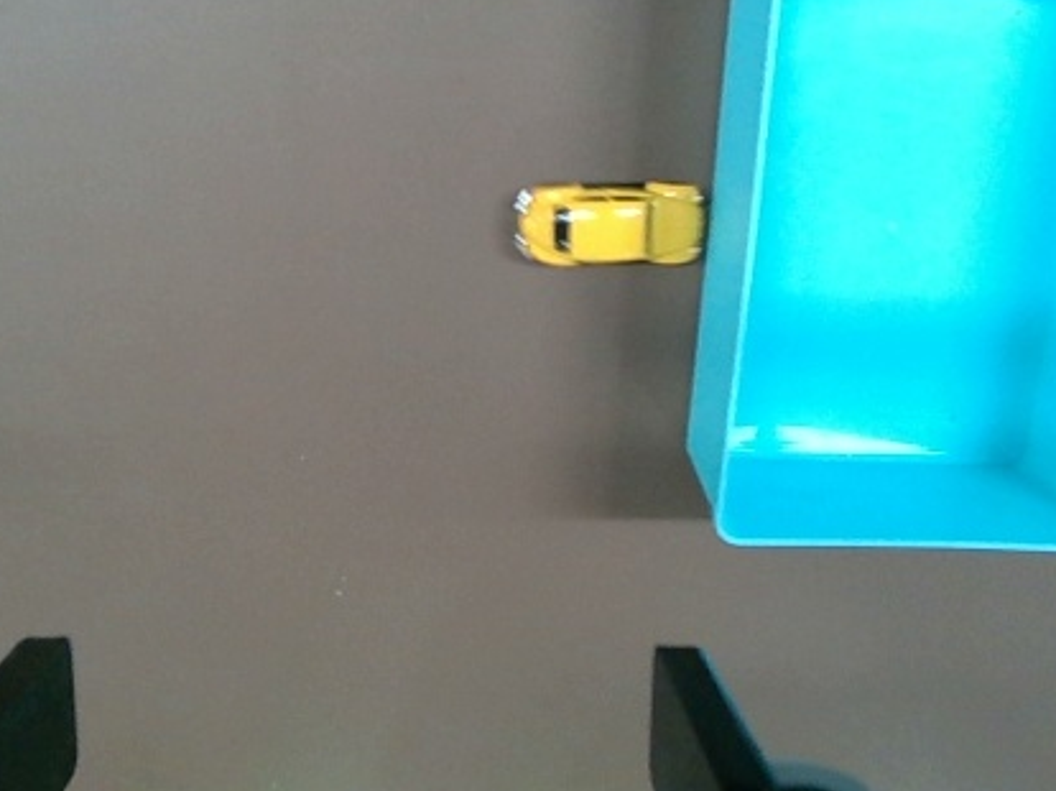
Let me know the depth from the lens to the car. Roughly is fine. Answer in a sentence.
From the viewpoint of this photo, the car is 0.57 metres away.

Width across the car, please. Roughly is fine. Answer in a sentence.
The estimated width of the car is 0.04 metres.

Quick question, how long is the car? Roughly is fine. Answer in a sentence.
The length of the car is about 0.11 metres.

